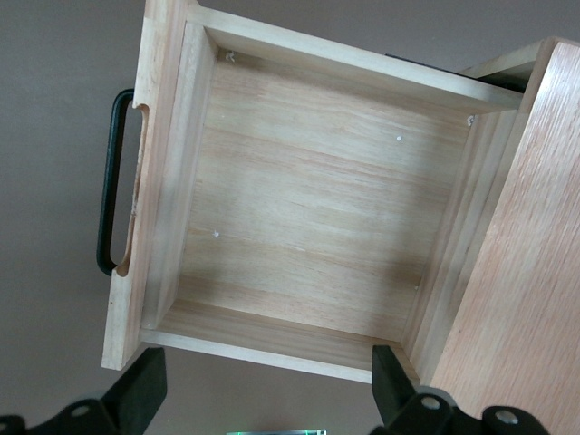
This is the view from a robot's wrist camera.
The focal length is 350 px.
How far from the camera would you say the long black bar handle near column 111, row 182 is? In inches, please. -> 12.2in.
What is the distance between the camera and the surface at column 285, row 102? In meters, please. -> 0.344m.
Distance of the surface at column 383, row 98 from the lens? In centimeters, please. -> 34.5cm.
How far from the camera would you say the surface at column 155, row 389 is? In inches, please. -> 5.3in.
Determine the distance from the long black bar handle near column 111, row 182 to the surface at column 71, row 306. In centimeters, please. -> 42.3cm.
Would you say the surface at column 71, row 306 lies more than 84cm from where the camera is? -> No.
